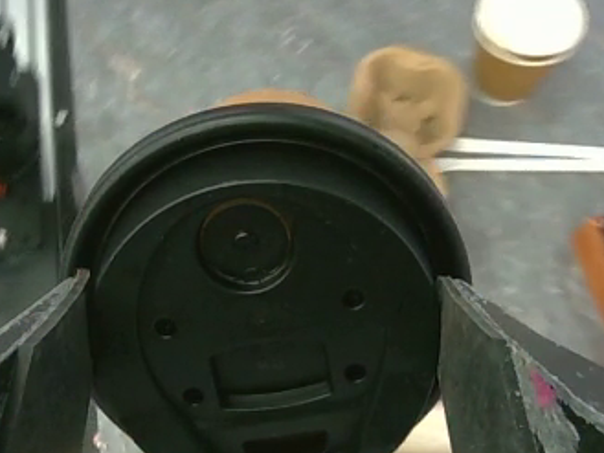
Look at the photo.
Q1. Tell me how far into the scene the surface at [232, 387] sits, measured from the camera.
A1. 151 mm

Q2. Of the surface at [384, 41] and the surface at [30, 283], which one is farther from the camera?
A2. the surface at [384, 41]

Q3. Work out how far the surface at [588, 11] is from the camera's viewpoint.
A3. 776 mm

Q4. Could you estimate how far the surface at [208, 116] is from the camera?
A4. 138 mm

Q5. Estimate the distance between the camera and the surface at [239, 400].
A5. 152 mm

Q6. Please report the distance between the lens and the surface at [289, 184].
A6. 132 mm

